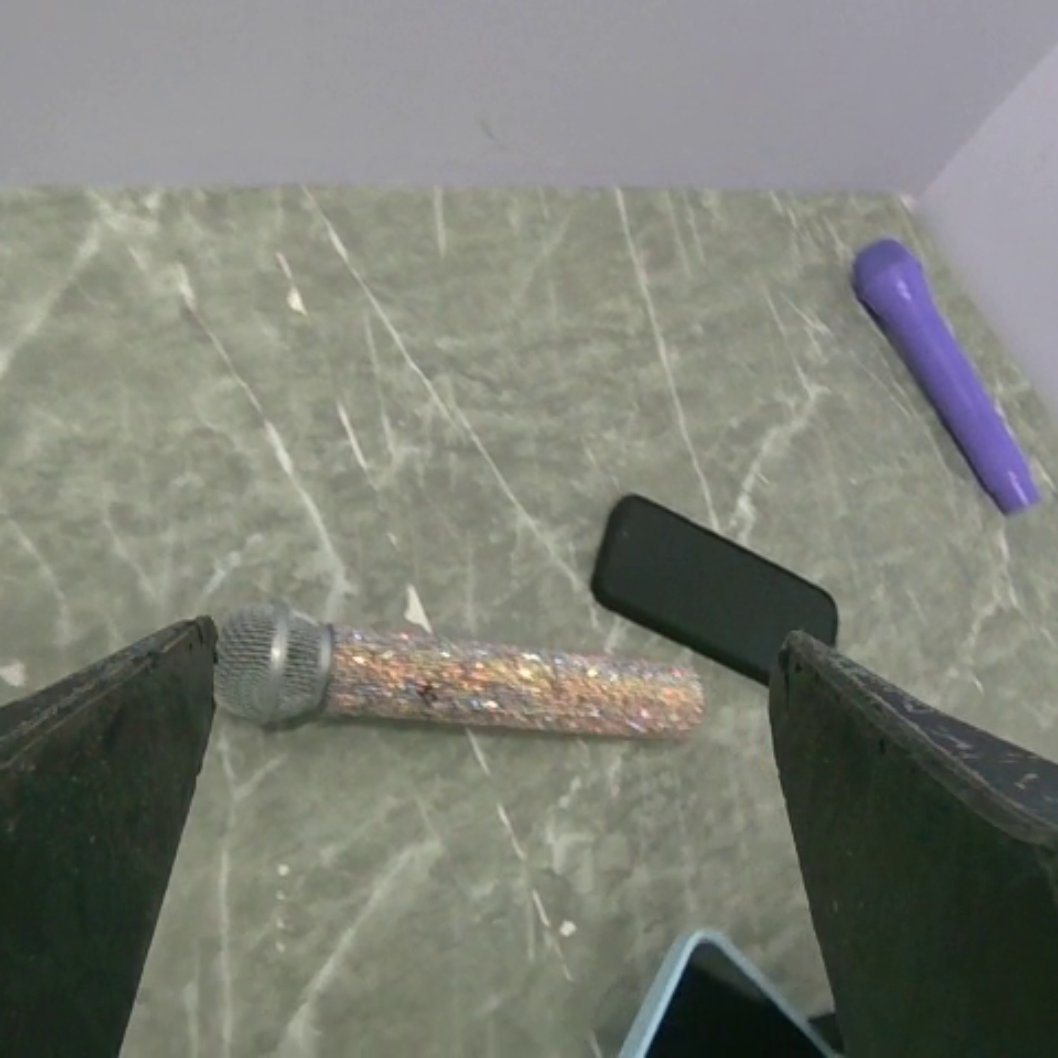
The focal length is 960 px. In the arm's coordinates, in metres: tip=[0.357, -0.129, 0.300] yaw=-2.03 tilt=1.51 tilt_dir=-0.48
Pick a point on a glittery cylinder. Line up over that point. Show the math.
Glittery cylinder: pixel (404, 677)
Where the gripper would land: (244, 970)
Gap right in the picture ≈ 0.041 m
Gap up in the picture ≈ 0.111 m
Picture right, in the arm's axes = (cos(yaw), sin(yaw)) = (cos(-2.03), sin(-2.03)) = (-0.443, -0.896)
Picture up, in the arm's axes = (-sin(yaw), cos(yaw)) = (0.896, -0.443)
Move = gap right * picture right + gap up * picture up = 0.041 * (-0.443, -0.896) + 0.111 * (0.896, -0.443) = (0.081, -0.086) m
New position = tip + move = (0.357, -0.129) + (0.081, -0.086) = (0.438, -0.215) m
Length of the move = sqrt(0.081^2 + (-0.086)^2) = 0.118 m
Lined up before the move (within 0.02 m)? 0.118 >= 0.02, so no
